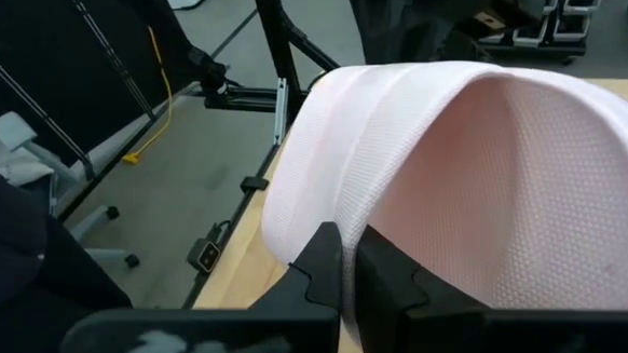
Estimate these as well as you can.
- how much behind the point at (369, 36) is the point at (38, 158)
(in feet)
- 3.8 feet
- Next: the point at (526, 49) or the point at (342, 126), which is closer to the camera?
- the point at (342, 126)
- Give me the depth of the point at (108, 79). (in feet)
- 7.1 feet
